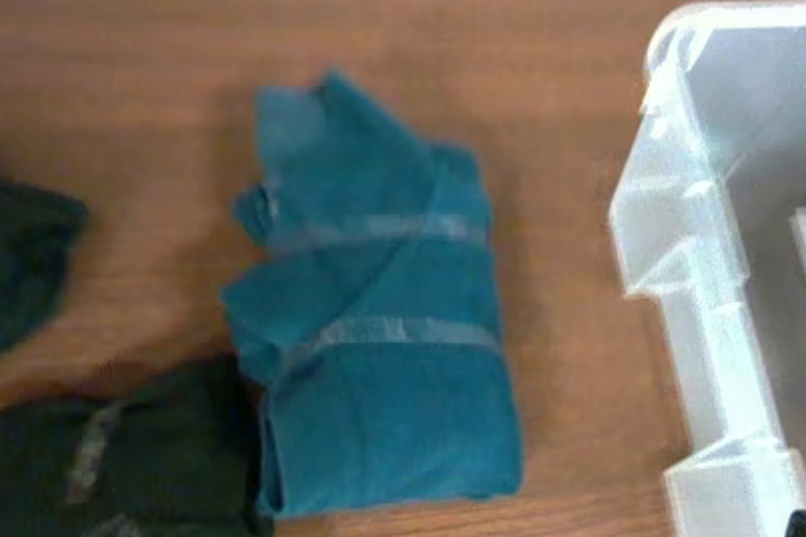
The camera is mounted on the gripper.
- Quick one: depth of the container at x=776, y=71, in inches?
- Estimated at 12.5 in.
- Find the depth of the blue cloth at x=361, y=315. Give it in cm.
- That's 30.3 cm.
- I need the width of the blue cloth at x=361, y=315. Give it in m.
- My estimate is 0.134 m.
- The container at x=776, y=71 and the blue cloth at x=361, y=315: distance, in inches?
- Roughly 9.2 in.
